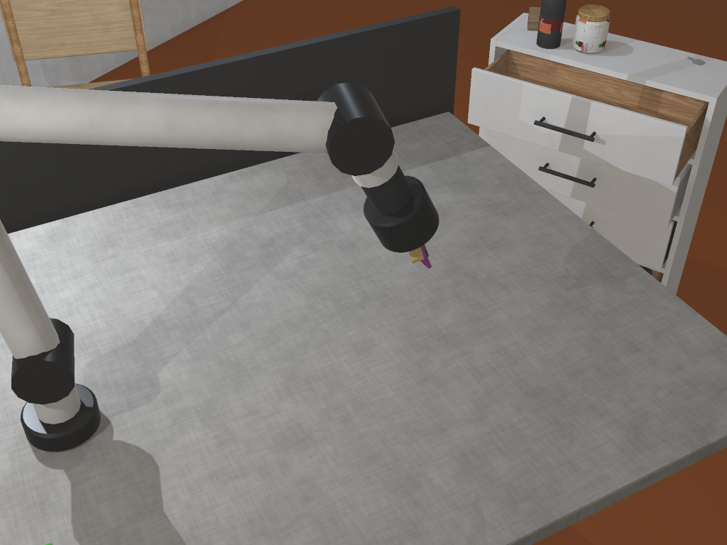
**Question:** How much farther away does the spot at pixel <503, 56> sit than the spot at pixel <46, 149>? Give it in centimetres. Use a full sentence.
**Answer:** The spot at pixel <503, 56> is farther from the camera than the spot at pixel <46, 149> by 83 centimetres.

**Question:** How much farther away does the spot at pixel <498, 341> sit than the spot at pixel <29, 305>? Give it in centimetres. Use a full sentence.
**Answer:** The spot at pixel <498, 341> is farther from the camera than the spot at pixel <29, 305> by 29 centimetres.

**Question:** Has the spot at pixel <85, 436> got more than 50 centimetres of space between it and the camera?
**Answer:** yes

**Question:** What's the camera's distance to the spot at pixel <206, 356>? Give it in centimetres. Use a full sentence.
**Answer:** The range from the camera to the spot at pixel <206, 356> is 135 centimetres.

